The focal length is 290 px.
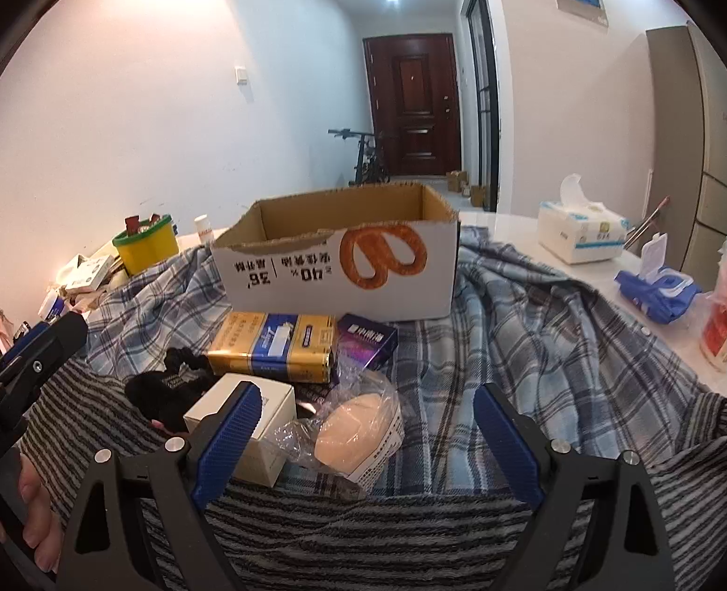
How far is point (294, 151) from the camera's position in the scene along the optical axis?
1.601 m

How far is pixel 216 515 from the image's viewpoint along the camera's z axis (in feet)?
0.354

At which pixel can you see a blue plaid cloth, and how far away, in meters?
(530, 320), 0.212 meters

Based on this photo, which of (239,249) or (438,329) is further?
(438,329)

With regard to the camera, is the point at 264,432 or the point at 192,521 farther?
the point at 264,432

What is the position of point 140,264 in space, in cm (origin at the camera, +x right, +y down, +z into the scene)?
(-42.6, -6.4, 42.8)

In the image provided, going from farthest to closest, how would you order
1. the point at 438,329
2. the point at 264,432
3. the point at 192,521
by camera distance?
1. the point at 438,329
2. the point at 264,432
3. the point at 192,521

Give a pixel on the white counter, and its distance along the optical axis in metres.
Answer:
[516, 226], 0.436 metres

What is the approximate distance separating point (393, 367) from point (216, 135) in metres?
1.211

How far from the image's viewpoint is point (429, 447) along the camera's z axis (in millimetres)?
148

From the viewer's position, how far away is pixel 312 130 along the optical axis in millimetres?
1809

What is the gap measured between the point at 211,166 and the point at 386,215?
0.996m

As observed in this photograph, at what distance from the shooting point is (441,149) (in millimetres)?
3500

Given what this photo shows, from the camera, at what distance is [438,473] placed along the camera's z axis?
5.33 inches

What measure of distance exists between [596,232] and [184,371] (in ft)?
1.643

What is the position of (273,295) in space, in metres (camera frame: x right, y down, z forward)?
(-0.080, -0.001, 0.247)

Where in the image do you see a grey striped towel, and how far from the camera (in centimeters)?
(366,546), 9.5 centimeters

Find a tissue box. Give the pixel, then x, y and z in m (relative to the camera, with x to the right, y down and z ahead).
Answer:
[579,236], at (0.280, -0.080, 0.292)

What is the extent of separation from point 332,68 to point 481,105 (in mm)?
1427

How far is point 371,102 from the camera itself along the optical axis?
10.861 feet

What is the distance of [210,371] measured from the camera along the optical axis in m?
0.217
